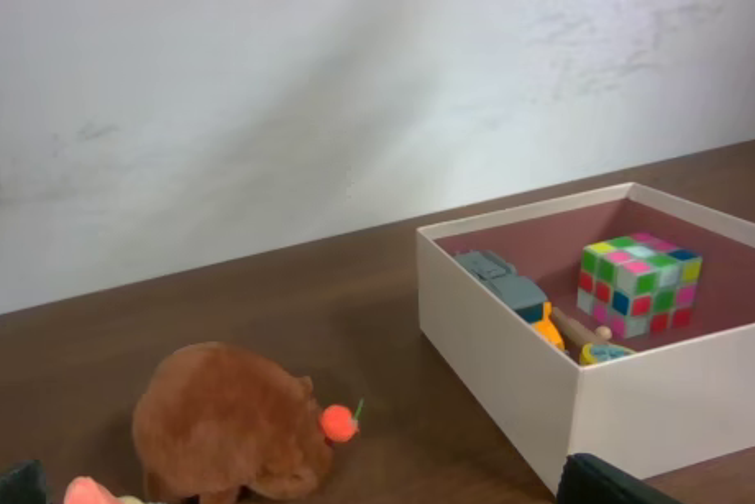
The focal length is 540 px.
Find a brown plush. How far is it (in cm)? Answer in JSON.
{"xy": [227, 412], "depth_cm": 28.3}
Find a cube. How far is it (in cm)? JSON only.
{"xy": [639, 271], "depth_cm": 37.7}
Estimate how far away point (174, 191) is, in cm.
57.7
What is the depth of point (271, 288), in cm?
55.3
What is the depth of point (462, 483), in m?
0.307
